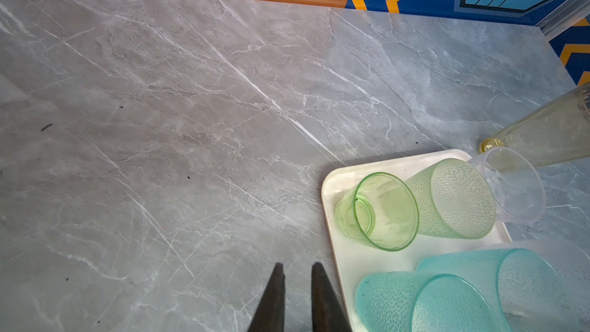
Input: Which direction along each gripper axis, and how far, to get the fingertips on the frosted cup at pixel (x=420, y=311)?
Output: 9.0 centimeters to the right / 8.2 centimeters down / 3.2 centimeters forward
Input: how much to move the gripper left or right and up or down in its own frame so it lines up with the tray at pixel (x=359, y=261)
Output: 7.9 centimeters to the right / 15.2 centimeters down
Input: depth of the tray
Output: 27.6 centimeters
